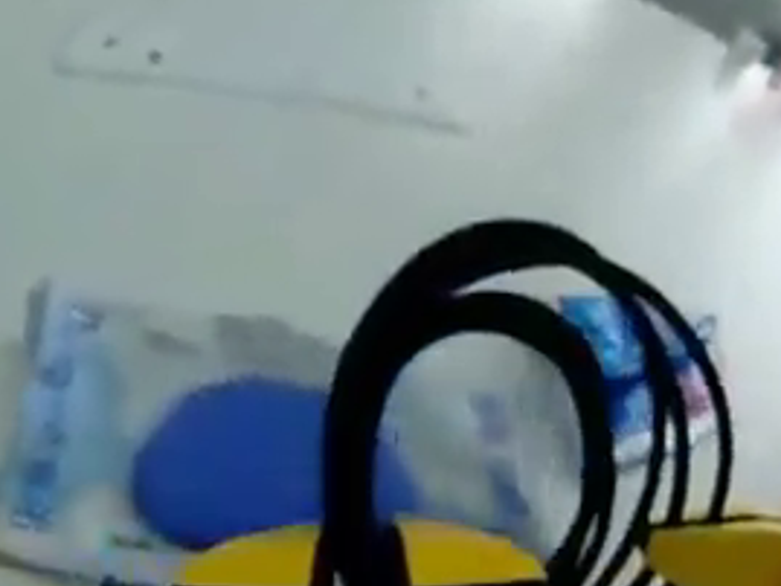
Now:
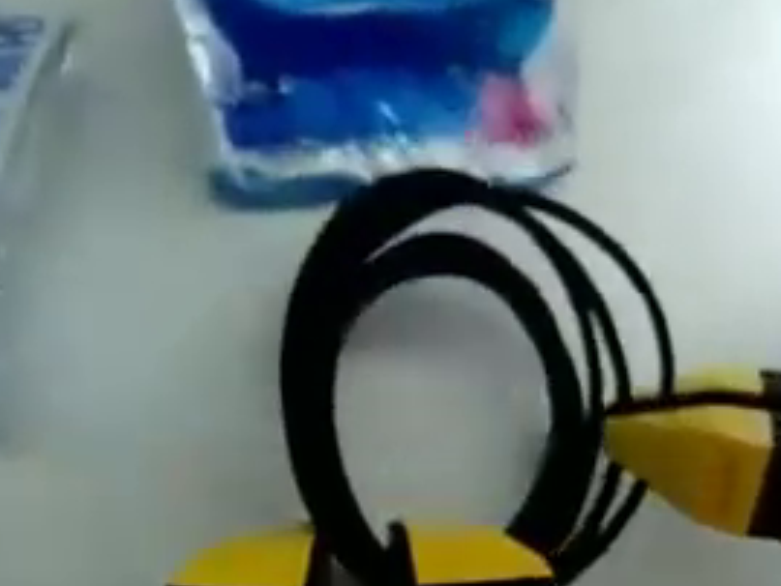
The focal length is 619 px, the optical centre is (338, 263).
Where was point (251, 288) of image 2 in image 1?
hidden
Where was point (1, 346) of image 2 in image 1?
hidden
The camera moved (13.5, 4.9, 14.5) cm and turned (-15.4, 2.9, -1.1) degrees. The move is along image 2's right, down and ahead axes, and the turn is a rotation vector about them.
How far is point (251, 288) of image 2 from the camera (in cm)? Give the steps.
Same point in image 1: hidden, so can't triangulate
Depth by eye ≈ 15.2 cm
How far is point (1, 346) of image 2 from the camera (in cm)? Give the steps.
Same point in image 1: hidden, so can't triangulate
Depth by eye ≈ 12.3 cm
